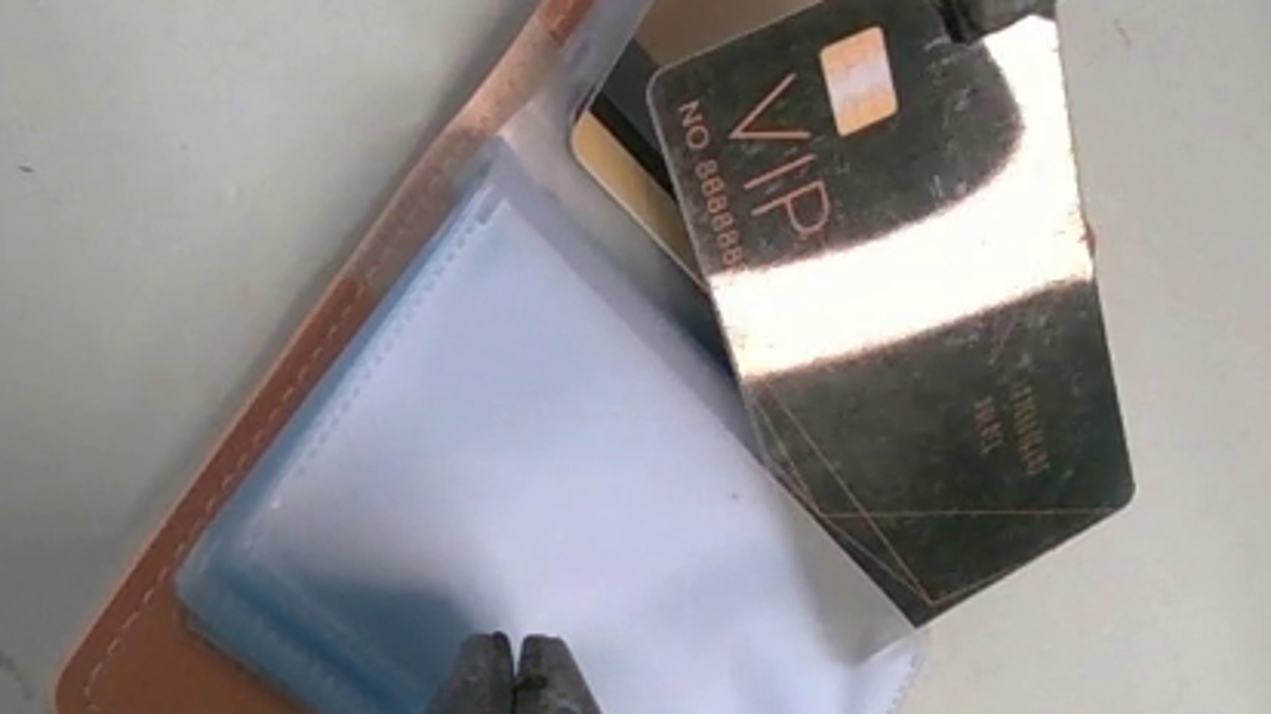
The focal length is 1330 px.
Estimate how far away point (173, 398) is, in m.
0.142
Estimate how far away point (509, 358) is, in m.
0.156
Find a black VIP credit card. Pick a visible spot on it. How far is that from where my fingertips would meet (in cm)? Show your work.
Where the fingertips would meet: pixel (516, 670), depth ≈ 14.9 cm
Black VIP credit card: pixel (863, 140), depth ≈ 16.0 cm
Ahead = object depth − fingertip depth = 16.0 − 14.9 = 1.1 cm
Right of the fingertips ≈ 4.2 cm
Down from the fingertips ≈ -6.3 cm
Total distance = √(ahead² + right² + down²) = √(1.1² + 4.2² + (-6.3)²) = 7.7 cm
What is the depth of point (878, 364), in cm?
16.9
